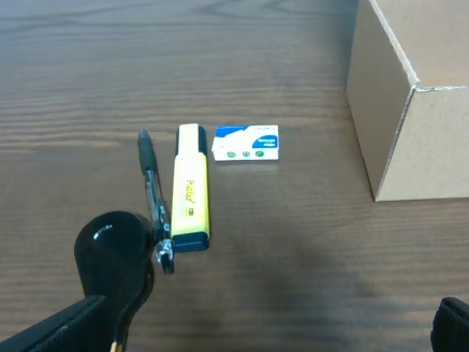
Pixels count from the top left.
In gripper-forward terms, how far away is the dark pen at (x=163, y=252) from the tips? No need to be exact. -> Still 11 cm.
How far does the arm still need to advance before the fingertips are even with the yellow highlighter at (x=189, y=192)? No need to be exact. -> 15 cm or so.
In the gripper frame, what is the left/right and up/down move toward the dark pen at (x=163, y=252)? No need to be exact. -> It's 7 cm left and 6 cm down.
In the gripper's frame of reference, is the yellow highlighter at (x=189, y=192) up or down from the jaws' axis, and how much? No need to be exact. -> Shift 4 cm down.
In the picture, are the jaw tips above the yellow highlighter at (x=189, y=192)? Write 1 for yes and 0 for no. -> 0.
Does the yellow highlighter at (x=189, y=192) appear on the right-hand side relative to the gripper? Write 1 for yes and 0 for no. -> 0
